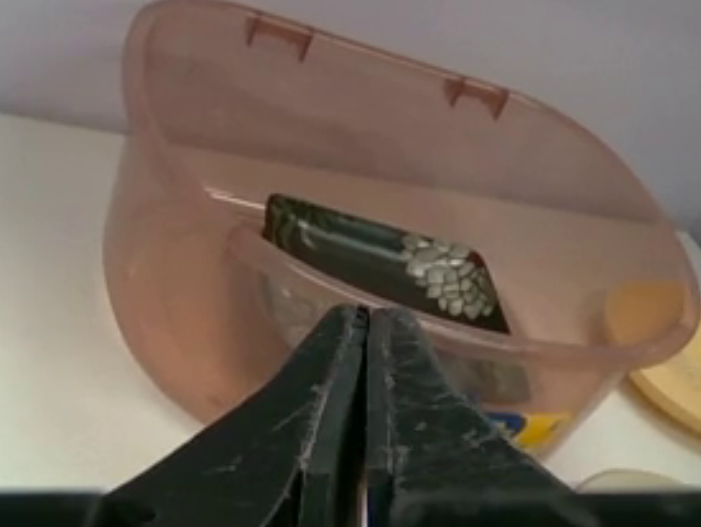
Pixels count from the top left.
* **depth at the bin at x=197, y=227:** 52.9 centimeters
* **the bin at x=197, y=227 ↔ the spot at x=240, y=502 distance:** 45.9 centimeters
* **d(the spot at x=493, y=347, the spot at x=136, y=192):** 21.8 centimeters
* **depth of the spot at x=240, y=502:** 7.8 centimeters
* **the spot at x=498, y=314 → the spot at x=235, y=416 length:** 68.5 centimeters
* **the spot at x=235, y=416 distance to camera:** 10.1 centimeters
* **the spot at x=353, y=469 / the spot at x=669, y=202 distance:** 108.4 centimeters
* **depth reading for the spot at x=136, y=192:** 57.0 centimeters
